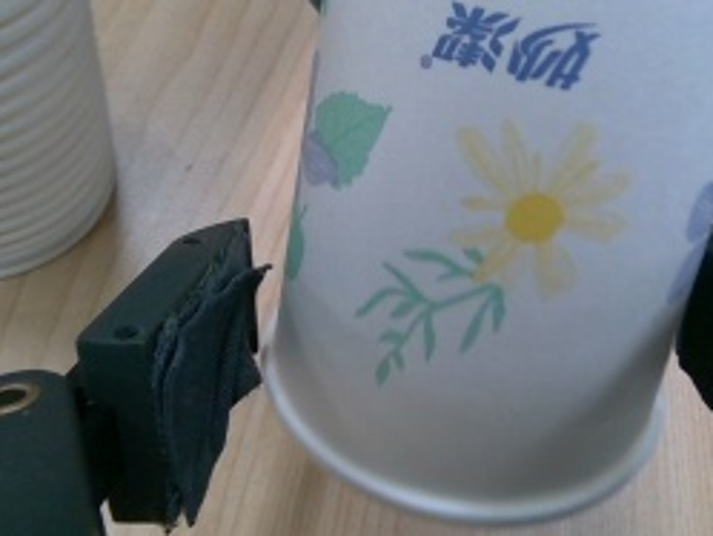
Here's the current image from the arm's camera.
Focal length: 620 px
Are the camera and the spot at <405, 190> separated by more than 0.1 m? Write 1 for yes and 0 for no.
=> 0
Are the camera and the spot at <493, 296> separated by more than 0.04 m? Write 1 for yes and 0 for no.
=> 1
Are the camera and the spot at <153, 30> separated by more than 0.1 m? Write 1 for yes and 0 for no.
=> 1
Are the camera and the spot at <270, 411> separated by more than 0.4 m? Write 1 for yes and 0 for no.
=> 0
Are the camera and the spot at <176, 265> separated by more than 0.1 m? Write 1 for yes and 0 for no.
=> 0
